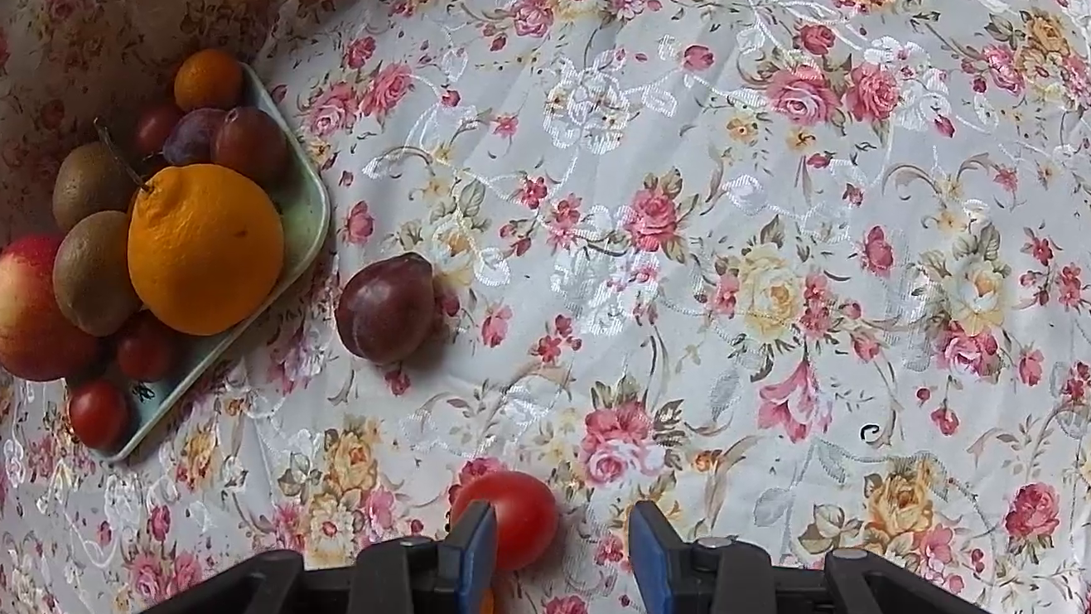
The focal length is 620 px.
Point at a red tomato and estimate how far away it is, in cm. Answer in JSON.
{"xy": [521, 502], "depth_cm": 19.0}
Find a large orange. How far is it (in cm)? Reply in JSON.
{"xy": [204, 229], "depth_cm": 19.2}
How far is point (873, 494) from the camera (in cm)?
19.3
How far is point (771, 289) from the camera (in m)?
0.21
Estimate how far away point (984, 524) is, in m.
0.18
